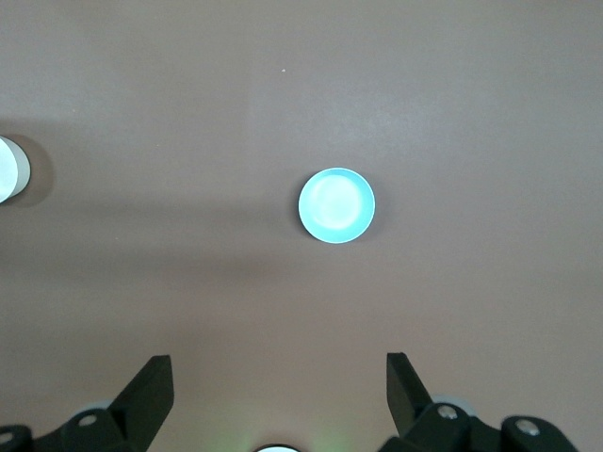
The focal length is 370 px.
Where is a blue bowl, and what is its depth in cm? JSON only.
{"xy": [335, 198], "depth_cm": 60.3}
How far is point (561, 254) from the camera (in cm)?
63.1
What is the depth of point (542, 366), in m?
0.67
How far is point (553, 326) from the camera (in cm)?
65.7
